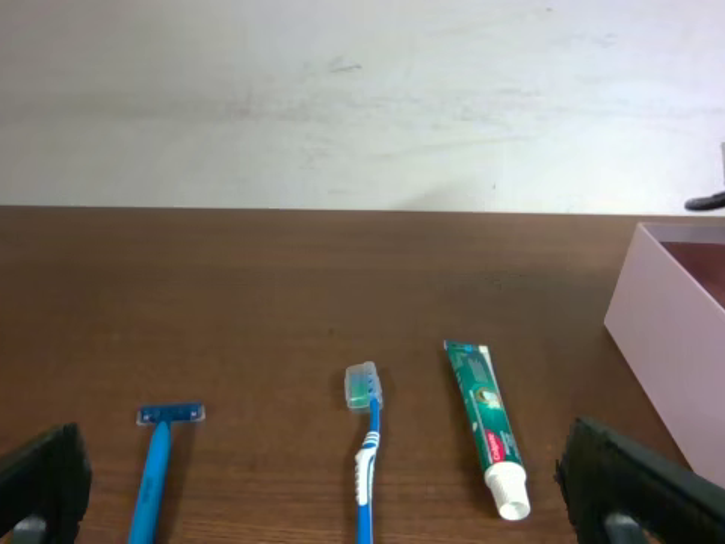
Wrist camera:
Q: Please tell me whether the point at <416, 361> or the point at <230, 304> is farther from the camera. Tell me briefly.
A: The point at <230, 304> is the more distant one.
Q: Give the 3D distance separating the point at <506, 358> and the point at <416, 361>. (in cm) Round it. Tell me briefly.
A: 7 centimetres or so.
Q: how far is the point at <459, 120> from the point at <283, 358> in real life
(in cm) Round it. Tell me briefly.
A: About 36 centimetres apart.
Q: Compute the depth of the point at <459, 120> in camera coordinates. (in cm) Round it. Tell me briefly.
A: That's 58 centimetres.
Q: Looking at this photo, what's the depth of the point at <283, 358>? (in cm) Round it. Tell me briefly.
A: About 38 centimetres from the camera.
